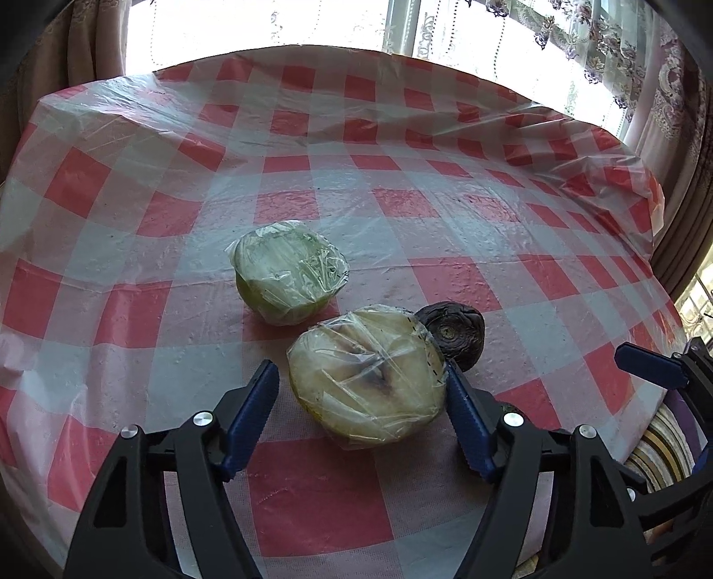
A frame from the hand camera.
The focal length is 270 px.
> Quick one: depth of the surface at 276,462?
10 cm
> How far is the surface at 482,483 from where the picture was taken?
10 cm
> which one is more distant the surface at 471,255 or the surface at 276,265
The surface at 471,255
> Check: the surface at 457,374 nearer than 5 cm to camera?
No
> Let me know the depth of the surface at 314,271.
14 cm
